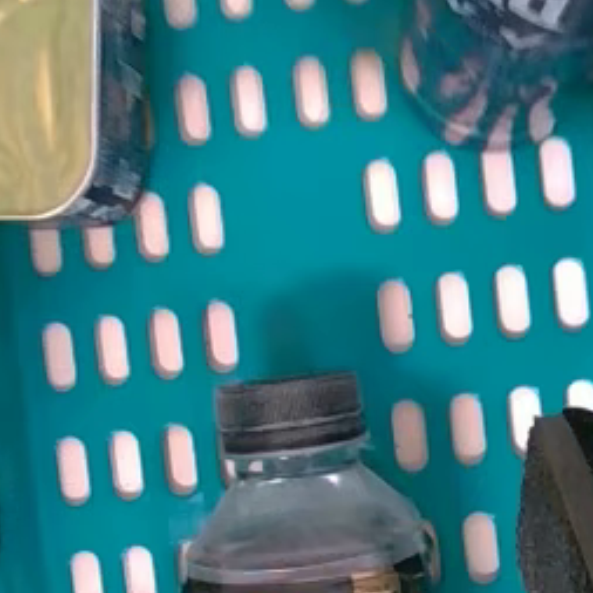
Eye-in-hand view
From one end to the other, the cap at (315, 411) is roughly 4 centimeters.
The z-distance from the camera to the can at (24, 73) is 24 centimeters.
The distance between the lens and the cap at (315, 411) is 23 centimeters.
